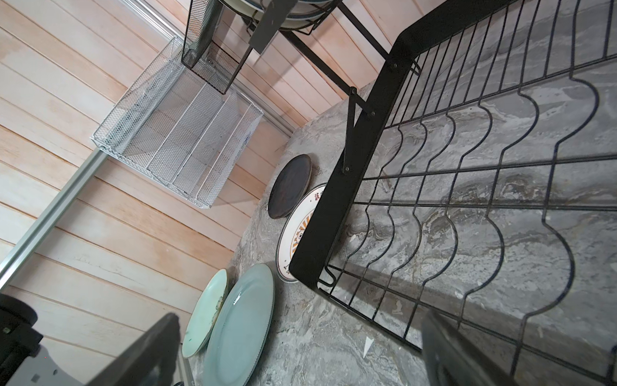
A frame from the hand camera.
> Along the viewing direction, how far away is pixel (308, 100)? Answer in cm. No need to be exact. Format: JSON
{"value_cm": 77}
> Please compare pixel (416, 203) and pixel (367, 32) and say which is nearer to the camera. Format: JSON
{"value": "pixel (416, 203)"}
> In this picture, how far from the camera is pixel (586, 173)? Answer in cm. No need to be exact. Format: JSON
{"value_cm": 20}
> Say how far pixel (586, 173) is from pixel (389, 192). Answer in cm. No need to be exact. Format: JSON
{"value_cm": 18}
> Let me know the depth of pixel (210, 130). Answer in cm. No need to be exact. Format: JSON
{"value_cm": 69}
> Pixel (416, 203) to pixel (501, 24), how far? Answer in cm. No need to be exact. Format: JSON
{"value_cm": 27}
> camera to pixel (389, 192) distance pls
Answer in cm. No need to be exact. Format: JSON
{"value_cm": 35}
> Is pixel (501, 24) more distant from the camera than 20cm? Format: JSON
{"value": true}
